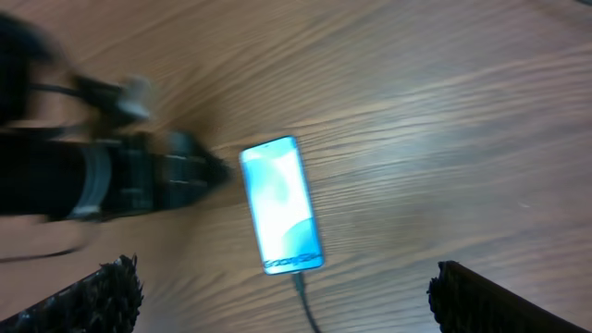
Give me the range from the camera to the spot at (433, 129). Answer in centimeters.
31.7 centimeters.
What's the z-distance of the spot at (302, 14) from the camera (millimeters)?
It's 376 millimeters away.
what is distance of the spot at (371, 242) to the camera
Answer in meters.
Looks like 0.330 meters.
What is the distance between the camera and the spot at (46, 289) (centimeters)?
Around 49.0 centimeters.
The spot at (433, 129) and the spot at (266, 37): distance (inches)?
Around 9.3 inches, point to point.
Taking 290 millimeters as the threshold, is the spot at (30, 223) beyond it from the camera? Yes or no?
Yes.
